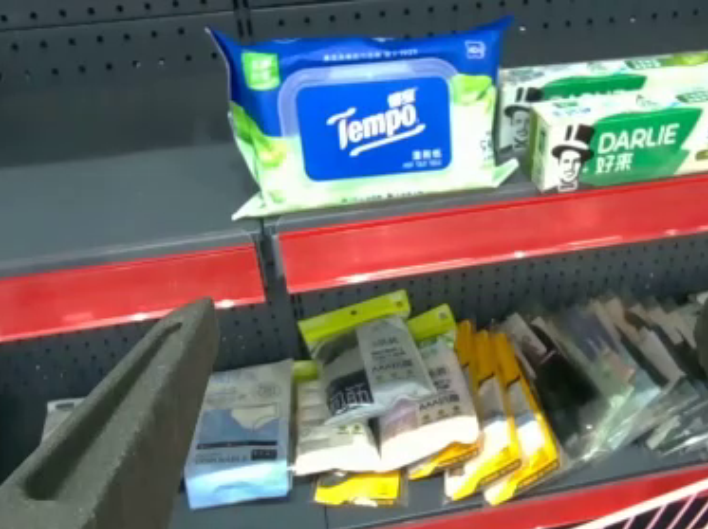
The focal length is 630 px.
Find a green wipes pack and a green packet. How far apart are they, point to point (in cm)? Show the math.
Green wipes pack: pixel (363, 112), depth ~ 38.9 cm
Green packet: pixel (617, 139), depth ~ 41.2 cm
Offset in the image plane ~ 16.6 cm
Depth offset = 41.2 - 38.9 = 2.3 cm
Distance = sqrt(offset in the image plane**2 + depth offset**2) = sqrt(16.6**2 + 2.3**2) = 16.8 cm
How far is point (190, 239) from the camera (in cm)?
41.1
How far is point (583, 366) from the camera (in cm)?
82.0
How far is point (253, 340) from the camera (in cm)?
86.5
